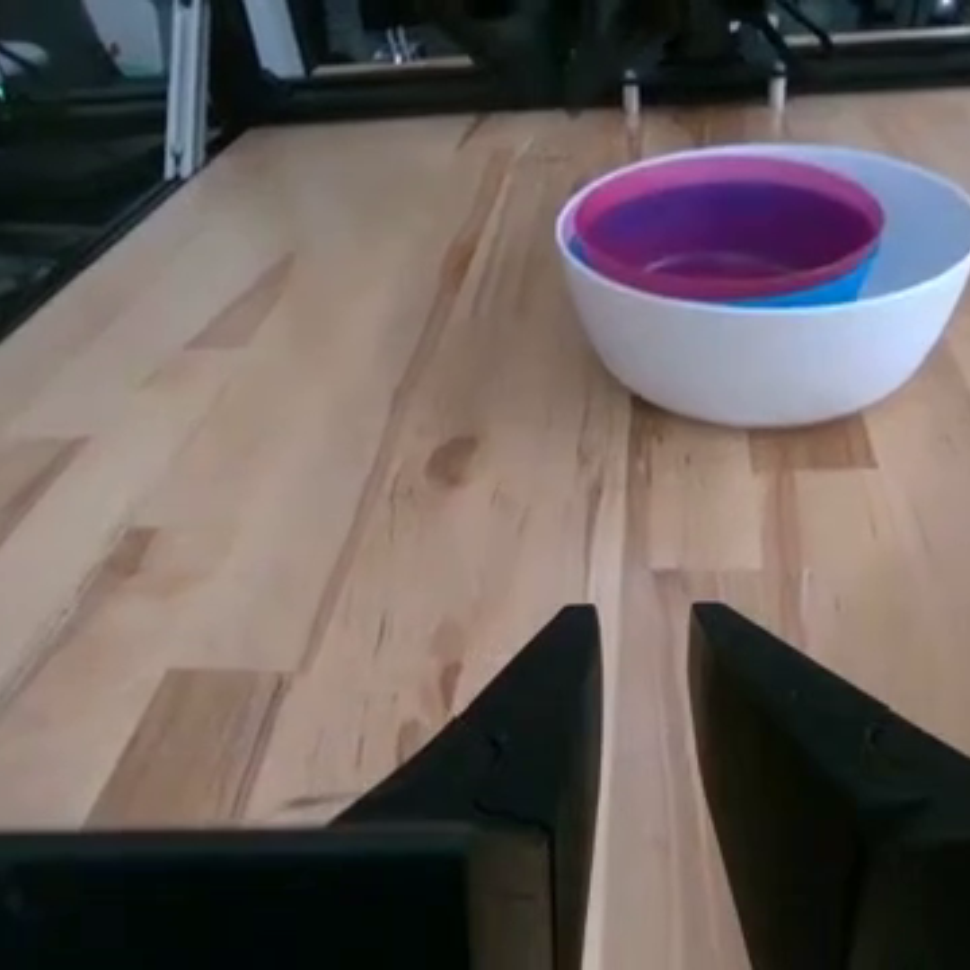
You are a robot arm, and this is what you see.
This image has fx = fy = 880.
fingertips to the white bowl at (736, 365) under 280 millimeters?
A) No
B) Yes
B

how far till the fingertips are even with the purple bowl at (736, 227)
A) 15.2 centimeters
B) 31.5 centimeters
B

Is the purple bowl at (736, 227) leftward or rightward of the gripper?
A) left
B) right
B

